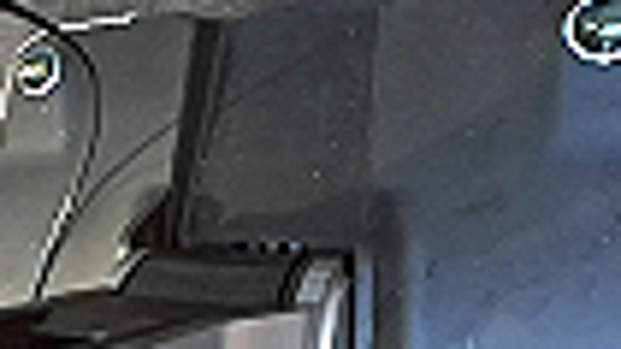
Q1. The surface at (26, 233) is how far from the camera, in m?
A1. 0.508

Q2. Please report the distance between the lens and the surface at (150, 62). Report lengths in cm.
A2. 50.7

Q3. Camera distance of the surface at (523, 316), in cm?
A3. 36.2

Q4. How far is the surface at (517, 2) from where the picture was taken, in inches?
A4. 16.2

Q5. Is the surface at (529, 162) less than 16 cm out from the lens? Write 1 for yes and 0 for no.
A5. 0

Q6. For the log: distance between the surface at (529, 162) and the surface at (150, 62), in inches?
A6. 14.1

